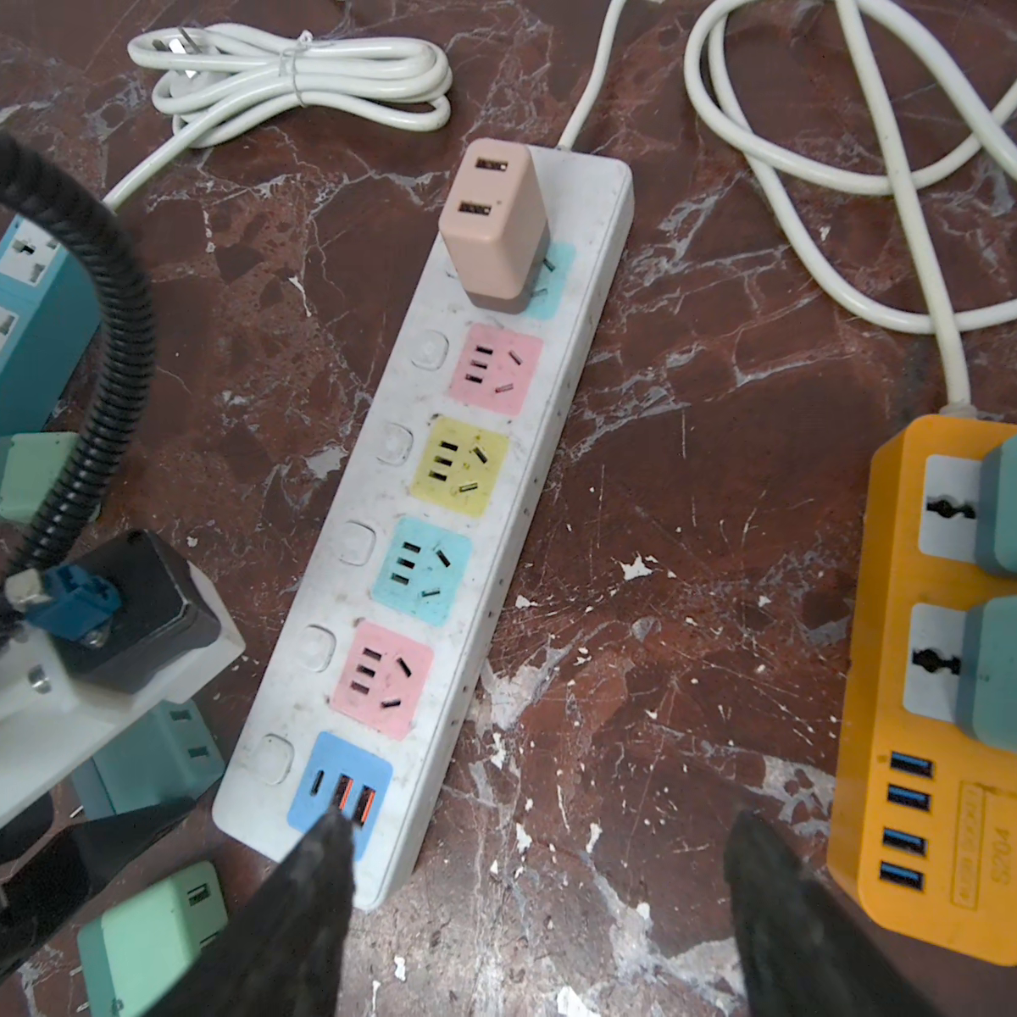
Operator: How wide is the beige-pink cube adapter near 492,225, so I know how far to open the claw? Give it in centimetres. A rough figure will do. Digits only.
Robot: 4
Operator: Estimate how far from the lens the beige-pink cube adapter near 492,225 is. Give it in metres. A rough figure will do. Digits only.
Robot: 0.20
